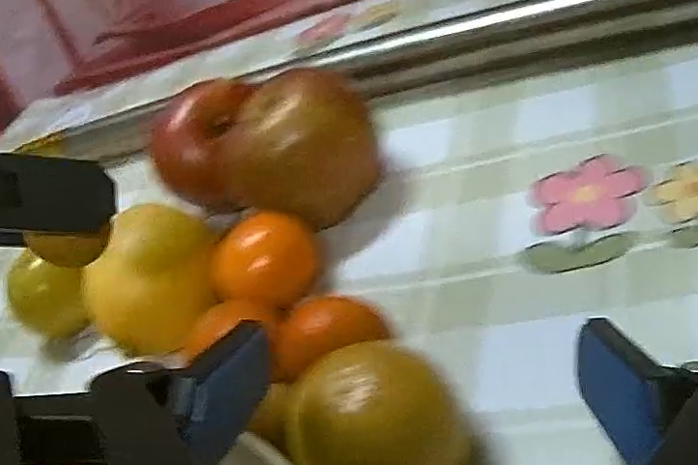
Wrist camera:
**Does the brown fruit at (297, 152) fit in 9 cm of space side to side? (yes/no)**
yes

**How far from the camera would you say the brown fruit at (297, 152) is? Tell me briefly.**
Roughly 27.2 cm.

